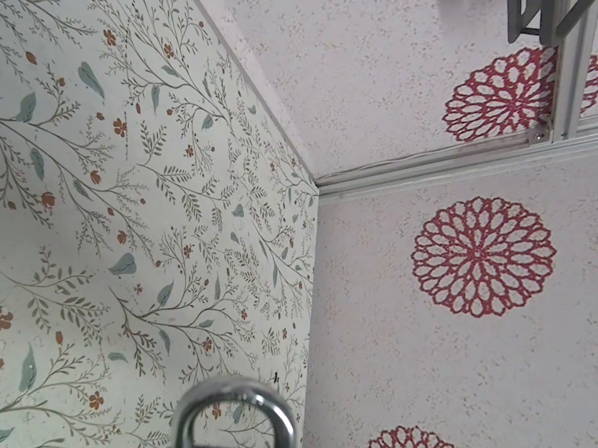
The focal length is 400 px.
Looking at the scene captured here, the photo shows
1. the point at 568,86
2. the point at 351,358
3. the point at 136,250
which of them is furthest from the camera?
the point at 351,358

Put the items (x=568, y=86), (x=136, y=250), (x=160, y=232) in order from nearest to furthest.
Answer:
1. (x=136, y=250)
2. (x=160, y=232)
3. (x=568, y=86)

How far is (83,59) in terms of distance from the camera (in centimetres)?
35.1

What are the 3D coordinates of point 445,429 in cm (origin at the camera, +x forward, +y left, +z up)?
(64.2, -22.0, -30.1)

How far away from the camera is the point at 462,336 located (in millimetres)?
694

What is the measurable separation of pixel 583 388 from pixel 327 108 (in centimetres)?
54.7

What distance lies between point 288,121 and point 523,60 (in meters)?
0.360

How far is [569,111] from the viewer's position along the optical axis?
69.4cm

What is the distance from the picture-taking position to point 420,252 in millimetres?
786

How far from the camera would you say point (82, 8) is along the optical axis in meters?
0.358

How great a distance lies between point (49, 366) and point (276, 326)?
38.1 centimetres

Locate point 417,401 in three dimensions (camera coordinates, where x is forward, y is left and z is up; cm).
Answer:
(67.4, -18.7, -27.4)

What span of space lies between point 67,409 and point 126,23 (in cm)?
35.1

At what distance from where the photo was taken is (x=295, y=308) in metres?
0.691

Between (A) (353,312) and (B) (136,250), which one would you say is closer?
(B) (136,250)

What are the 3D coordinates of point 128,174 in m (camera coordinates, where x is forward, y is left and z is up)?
(0.379, 0.168, 0.045)

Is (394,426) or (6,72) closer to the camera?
(6,72)

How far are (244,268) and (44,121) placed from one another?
0.311 m

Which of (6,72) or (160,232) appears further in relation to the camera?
(160,232)

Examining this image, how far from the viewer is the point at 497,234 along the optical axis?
29.29 inches

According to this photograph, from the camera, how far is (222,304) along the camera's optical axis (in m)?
0.493

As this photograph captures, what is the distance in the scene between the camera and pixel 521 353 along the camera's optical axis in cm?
65.1

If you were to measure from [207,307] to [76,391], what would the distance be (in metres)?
0.190
